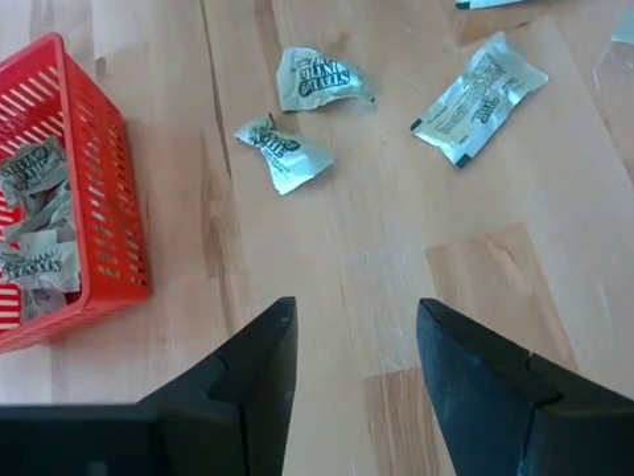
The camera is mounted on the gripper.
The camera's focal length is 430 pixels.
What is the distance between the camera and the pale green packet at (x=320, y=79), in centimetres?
~21.8 centimetres
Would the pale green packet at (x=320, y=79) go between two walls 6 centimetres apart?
yes
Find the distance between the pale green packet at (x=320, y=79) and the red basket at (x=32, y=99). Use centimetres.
~17.0 centimetres
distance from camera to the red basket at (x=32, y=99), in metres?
~0.247 metres
